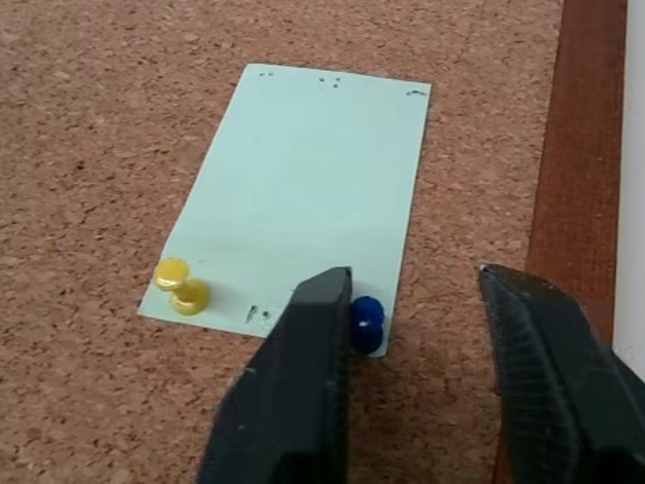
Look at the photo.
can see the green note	Y
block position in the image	not found
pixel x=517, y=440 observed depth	0.08 m
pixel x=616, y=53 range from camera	0.14 m
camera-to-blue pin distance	0.10 m
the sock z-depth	no sock visible
